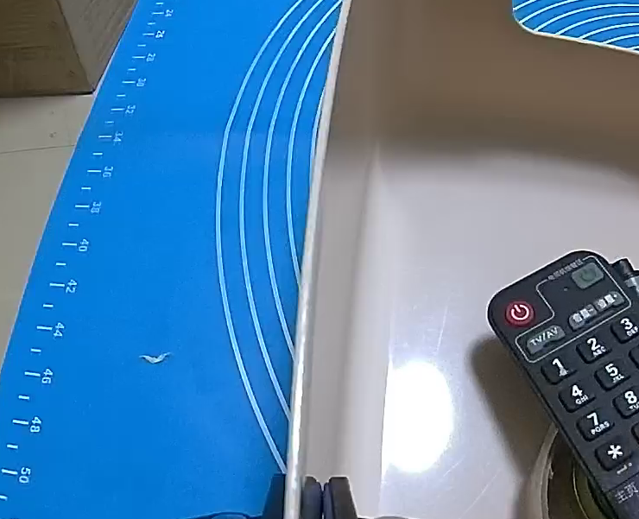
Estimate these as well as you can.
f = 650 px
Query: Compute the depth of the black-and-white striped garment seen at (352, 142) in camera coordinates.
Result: can't see any black-and-white striped garment
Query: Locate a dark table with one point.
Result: dark table not found
Query: Estimate depth: the beige bin seen at (484, 136).
Result: 28.2 cm
Query: Where along the depth axis is the tape roll, counting from the camera?
Result: 19.8 cm
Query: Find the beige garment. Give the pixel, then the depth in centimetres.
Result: not in the image
Query: How far does the remote lie from the point of view of this shot?
Result: 18.4 cm
